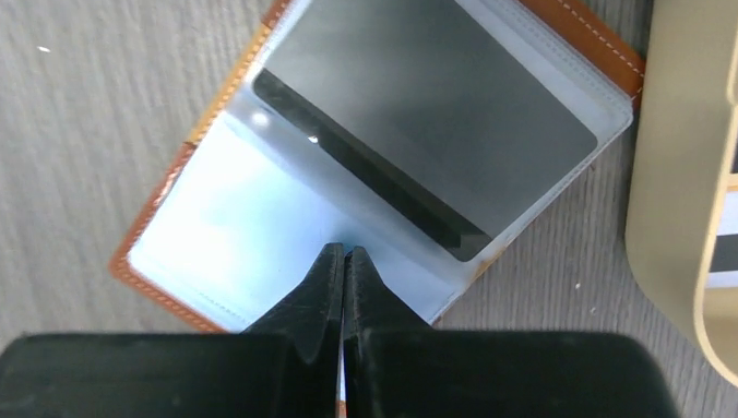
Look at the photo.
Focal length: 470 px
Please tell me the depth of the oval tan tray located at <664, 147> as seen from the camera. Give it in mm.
Approximately 127 mm.
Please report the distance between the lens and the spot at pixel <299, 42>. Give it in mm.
Approximately 127 mm.
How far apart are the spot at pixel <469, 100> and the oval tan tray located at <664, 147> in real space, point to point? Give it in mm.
Approximately 52 mm.
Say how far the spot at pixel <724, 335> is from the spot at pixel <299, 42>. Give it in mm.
Approximately 154 mm.
